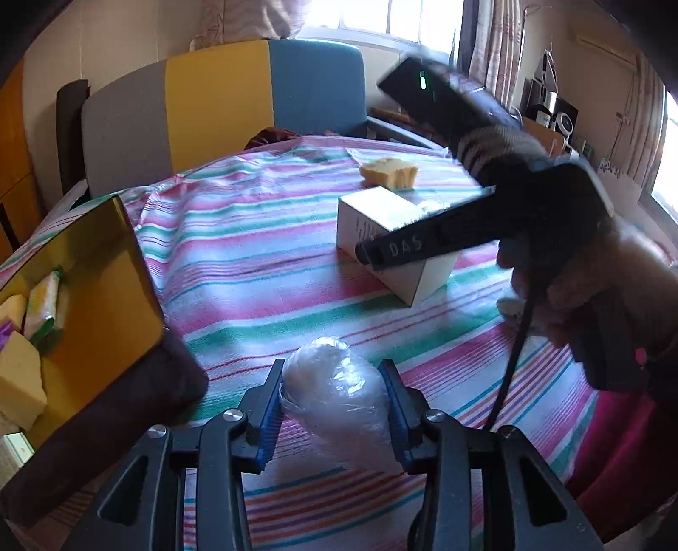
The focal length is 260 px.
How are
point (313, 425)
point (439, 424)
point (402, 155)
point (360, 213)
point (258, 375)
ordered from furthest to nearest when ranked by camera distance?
point (402, 155) → point (360, 213) → point (258, 375) → point (313, 425) → point (439, 424)

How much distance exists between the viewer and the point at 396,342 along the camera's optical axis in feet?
0.547

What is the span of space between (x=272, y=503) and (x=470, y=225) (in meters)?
0.152

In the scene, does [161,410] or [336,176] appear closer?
[161,410]

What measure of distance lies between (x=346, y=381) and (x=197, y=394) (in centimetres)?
9.1

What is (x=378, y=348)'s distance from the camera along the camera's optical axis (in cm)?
16.2

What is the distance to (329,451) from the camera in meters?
0.090

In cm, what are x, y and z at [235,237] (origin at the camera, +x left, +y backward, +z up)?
(10.1, -24.0, 3.8)

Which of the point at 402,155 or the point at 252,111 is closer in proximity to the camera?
the point at 402,155

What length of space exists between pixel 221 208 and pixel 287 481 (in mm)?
286

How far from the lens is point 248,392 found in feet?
0.280

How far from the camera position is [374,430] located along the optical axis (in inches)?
3.29

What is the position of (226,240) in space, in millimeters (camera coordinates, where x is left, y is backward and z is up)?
(108, -234, 35)

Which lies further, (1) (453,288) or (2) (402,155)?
(2) (402,155)

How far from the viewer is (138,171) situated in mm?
666

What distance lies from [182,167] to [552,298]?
990 mm

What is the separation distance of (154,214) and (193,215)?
73mm

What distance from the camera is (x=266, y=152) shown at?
45.3 cm

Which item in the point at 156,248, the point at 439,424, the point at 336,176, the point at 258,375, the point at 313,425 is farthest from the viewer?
the point at 336,176

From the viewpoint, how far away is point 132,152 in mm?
621

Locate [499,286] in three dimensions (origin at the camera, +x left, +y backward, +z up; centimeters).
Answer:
(-15.7, -22.1, -0.8)

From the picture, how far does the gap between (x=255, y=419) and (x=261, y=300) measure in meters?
0.120

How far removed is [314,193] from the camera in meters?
0.326
